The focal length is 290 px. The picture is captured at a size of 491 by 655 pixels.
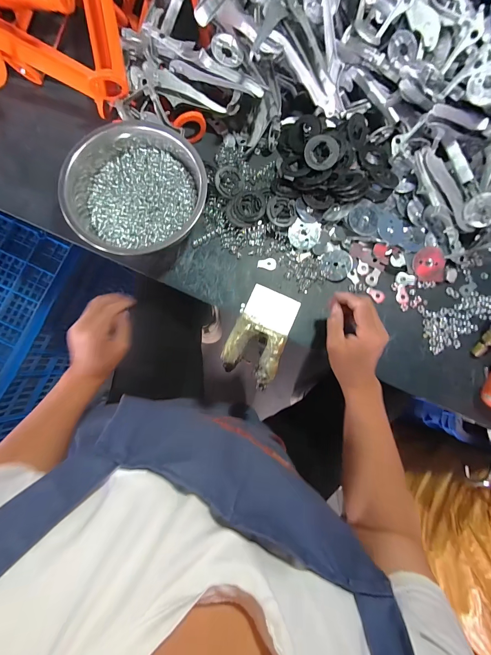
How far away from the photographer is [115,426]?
0.279 metres

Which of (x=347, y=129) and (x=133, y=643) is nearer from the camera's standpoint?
(x=133, y=643)

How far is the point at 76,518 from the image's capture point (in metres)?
0.190

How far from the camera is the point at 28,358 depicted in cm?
64.0

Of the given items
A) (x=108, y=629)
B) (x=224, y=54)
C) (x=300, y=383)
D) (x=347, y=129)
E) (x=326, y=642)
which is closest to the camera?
(x=108, y=629)

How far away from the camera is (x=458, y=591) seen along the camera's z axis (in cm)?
51.2

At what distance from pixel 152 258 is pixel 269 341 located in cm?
21.4

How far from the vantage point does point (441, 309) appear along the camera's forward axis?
0.444 meters

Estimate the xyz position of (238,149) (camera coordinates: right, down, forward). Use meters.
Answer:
(-0.011, -0.289, 0.468)

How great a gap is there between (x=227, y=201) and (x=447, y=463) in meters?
0.677

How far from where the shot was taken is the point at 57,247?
0.636 metres

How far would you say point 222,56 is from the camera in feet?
1.279

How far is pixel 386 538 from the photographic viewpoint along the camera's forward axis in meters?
0.350

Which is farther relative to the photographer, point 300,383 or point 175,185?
point 300,383

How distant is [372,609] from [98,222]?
1.653 feet

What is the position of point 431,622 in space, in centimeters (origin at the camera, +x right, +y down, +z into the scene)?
(15.3, 24.4, 23.8)

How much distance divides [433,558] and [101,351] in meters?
0.710

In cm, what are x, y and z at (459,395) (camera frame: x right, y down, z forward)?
(31.6, 10.1, 42.6)

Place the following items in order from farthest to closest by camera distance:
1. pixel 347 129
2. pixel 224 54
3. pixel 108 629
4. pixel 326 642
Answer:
pixel 347 129
pixel 224 54
pixel 326 642
pixel 108 629

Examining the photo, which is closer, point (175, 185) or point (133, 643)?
point (133, 643)

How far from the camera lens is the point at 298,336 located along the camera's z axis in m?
0.435

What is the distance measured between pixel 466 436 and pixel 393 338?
0.319 metres

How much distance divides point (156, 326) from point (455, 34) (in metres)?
0.582
